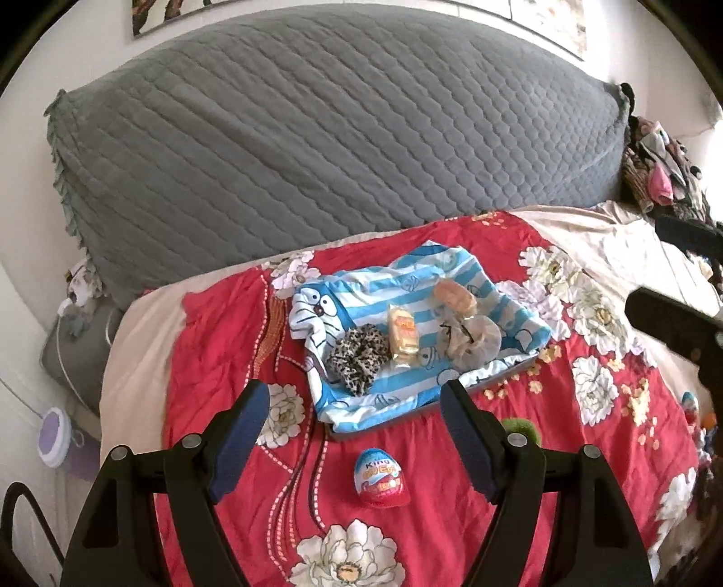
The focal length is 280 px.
Does a 1.8in opening suffice to grasp the leopard scrunchie at x=359, y=356 across its width?

no

The yellow wrapped snack vs the large grey quilted headboard cushion, which is nearer the lens?

yellow wrapped snack

Depth check: which is nearer the camera, the blue striped cartoon cloth or the beige scrunchie at x=475, y=340?

beige scrunchie

Which is farther away in this picture, the wrapped bun or the tray?

wrapped bun

